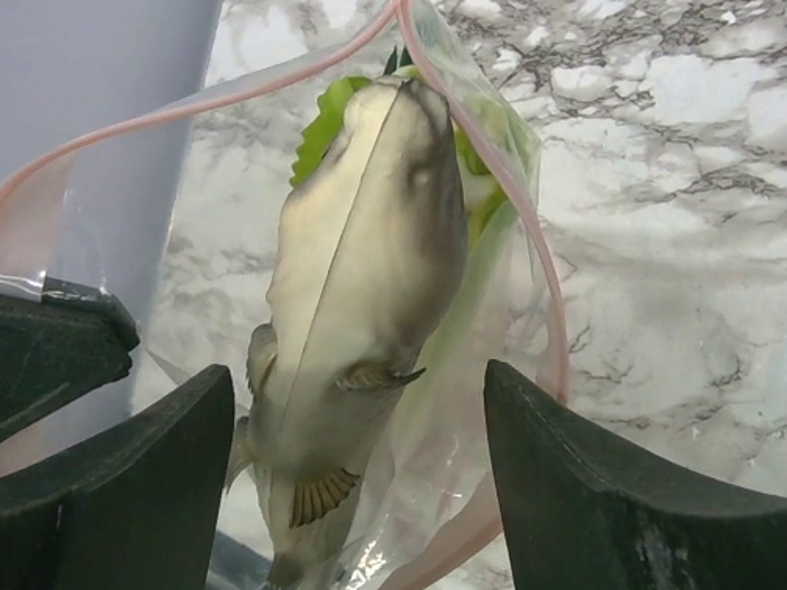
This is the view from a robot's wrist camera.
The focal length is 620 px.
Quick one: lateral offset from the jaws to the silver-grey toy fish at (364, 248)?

Right: 0.2 centimeters.

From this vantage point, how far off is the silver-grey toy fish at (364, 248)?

13.8 centimeters.

